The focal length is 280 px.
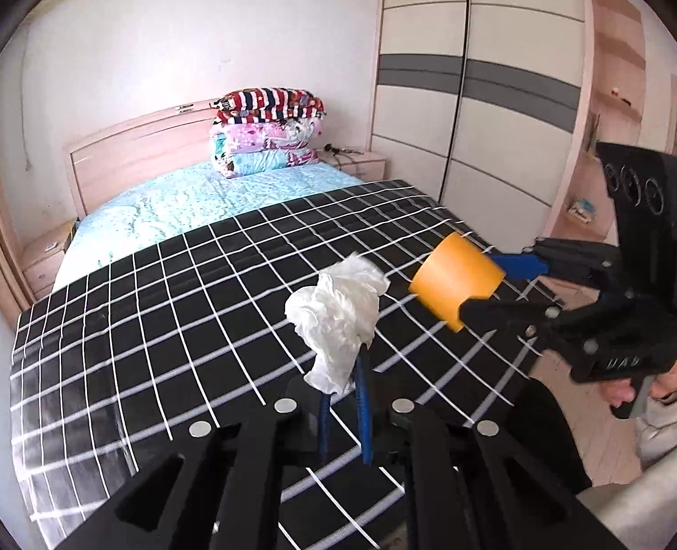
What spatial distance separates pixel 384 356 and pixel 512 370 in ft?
0.507

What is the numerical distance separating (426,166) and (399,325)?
1947 mm

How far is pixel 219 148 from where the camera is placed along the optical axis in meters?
1.465

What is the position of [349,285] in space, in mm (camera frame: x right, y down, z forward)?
(5, 5, 130)

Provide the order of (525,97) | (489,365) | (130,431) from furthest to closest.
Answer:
(525,97) → (489,365) → (130,431)

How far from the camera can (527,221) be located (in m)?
1.414

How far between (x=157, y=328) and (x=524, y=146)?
1.854m

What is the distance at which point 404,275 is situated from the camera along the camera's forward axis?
37.4cm

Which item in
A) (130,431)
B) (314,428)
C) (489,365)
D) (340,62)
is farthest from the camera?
(340,62)

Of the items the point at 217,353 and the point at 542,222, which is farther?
the point at 542,222

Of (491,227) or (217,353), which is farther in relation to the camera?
(491,227)

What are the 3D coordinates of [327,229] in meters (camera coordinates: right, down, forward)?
(-0.019, -0.074, 0.447)

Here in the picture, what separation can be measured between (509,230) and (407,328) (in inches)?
65.71

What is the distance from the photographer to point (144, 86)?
3.530 feet

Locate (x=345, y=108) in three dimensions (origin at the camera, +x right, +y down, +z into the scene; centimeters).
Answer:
(5.4, -138.0, 197.6)

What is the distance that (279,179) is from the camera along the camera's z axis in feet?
4.519

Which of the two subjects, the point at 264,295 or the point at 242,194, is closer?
the point at 264,295

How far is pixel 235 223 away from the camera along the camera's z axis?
44.5 cm

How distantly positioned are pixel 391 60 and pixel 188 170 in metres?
1.771

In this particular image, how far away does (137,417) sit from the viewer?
0.184 m

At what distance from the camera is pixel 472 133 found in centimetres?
150.8

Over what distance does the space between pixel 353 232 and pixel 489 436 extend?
405mm

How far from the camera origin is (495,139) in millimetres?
1392
